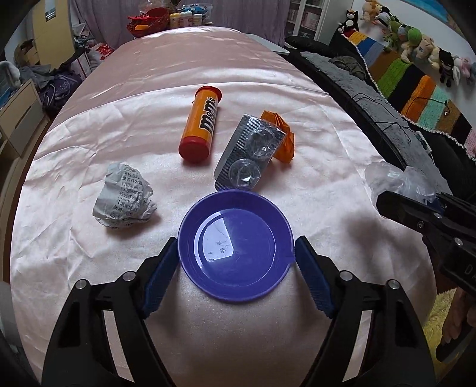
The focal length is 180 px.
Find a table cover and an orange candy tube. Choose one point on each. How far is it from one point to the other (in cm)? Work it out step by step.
Table cover: pixel (327, 155), depth ~ 18.6 cm
Orange candy tube: pixel (202, 123), depth ~ 15.5 cm
Difference across the image ~ 13.4 cm
Depth difference = 18.6 - 15.5 = 3.1 cm
Total distance = sqrt(difference across the image**2 + depth difference**2) = sqrt(13.4**2 + 3.1**2) = 13.8 cm
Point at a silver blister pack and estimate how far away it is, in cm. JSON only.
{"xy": [250, 156], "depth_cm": 13.1}
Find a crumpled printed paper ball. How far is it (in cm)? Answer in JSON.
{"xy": [125, 195], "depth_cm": 10.5}
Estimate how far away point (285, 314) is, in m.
0.104
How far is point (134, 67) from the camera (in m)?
0.294
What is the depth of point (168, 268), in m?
0.096
